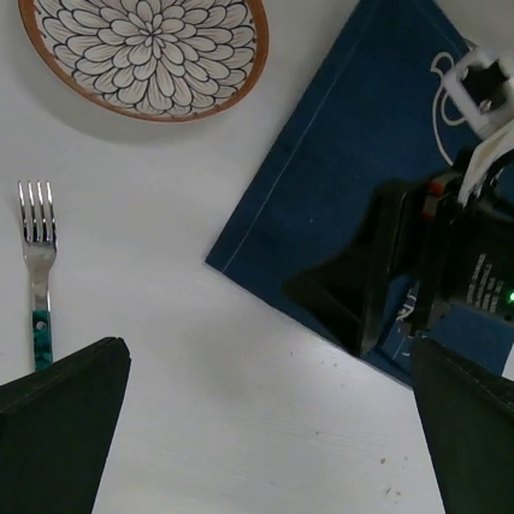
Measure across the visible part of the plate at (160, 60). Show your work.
Physical size: about 18.3 cm
Opposite edges: (45, 60), (265, 60)
Size in pixels = 265 - 45 = 220 px
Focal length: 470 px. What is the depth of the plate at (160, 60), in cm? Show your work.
Distance from the camera = focal length * physical size / size in pixels = 470 * 18.3 / 220 = 39.1 cm
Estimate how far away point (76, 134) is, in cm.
39.2
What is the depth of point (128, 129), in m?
0.41
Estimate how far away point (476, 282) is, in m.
0.25
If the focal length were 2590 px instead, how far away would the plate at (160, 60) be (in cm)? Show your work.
Distance from the camera = focal length * physical size / size in pixels = 2590 * 18.3 / 220 = 215.4 cm
